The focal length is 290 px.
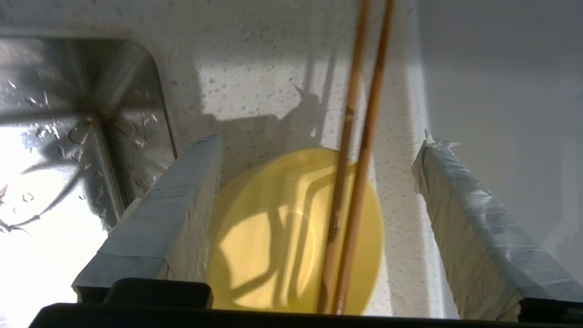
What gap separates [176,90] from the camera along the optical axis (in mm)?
169

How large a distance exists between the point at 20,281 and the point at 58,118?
159mm

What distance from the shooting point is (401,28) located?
0.239m

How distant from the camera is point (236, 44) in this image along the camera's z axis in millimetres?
190

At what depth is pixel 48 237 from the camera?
0.280 metres

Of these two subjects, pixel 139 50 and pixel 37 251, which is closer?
pixel 139 50

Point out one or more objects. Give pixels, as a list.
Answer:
- pale-yellow bowl (273, 237)

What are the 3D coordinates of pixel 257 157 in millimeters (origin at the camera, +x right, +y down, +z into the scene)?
(-24, -5, 197)

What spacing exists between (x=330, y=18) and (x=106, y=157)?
0.899 ft

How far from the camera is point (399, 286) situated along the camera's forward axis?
0.277 m

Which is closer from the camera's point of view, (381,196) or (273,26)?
(273,26)

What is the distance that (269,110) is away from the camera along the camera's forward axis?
204mm

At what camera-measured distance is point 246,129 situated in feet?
0.633

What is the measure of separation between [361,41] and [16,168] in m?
0.339

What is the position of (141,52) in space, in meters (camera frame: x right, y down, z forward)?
(-0.084, -0.063, 0.164)

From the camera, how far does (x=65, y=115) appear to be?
293 mm

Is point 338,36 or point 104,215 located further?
point 104,215

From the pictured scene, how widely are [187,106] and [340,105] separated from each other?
0.123m
